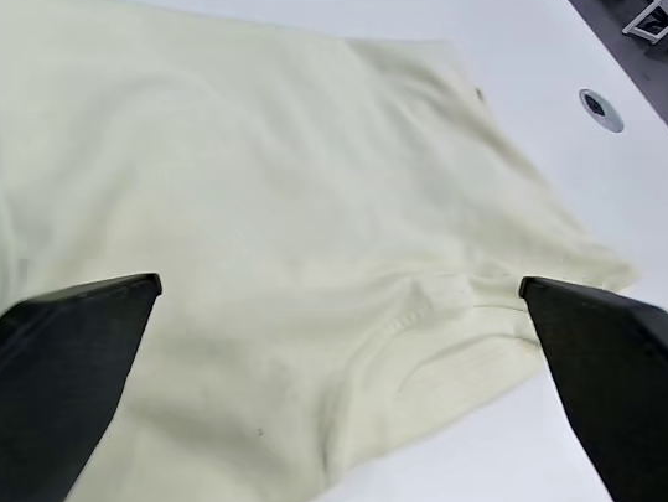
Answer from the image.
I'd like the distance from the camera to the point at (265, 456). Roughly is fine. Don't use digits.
thirteen centimetres
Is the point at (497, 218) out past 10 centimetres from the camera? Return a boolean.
true
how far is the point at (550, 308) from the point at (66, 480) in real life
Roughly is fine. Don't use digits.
ten centimetres
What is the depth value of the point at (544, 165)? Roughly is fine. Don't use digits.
thirty centimetres
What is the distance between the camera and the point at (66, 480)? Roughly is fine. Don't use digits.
seven centimetres
